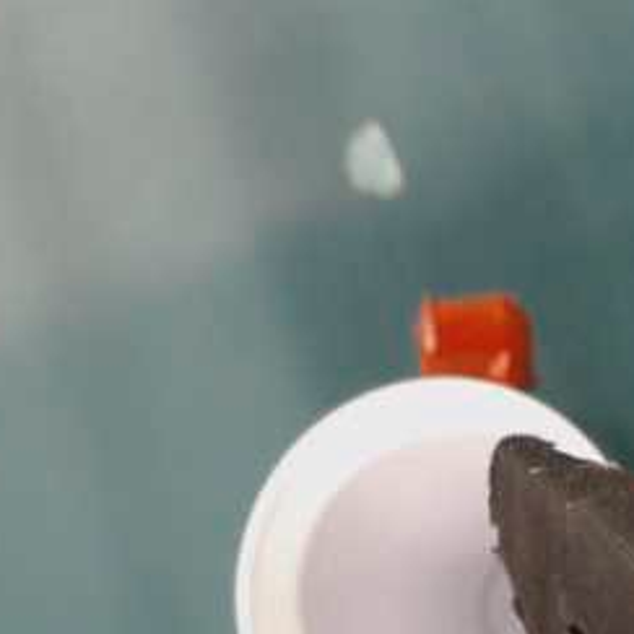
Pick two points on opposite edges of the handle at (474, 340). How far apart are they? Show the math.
True span ≈ 2.4 cm
Endpoints: (417, 340), (533, 340)
Span in pixels = 533 - 417 = 116 px
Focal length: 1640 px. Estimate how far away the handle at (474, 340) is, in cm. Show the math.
Depth = focal length · true span / span in pixels = 1640 · 2.4 / 116 = 33.9 cm
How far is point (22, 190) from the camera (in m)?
0.429
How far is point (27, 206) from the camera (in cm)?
42.8
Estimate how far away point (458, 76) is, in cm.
40.7
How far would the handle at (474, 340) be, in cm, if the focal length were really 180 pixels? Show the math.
Depth = focal length · true span / span in pixels = 180 · 2.4 / 116 = 3.7 cm
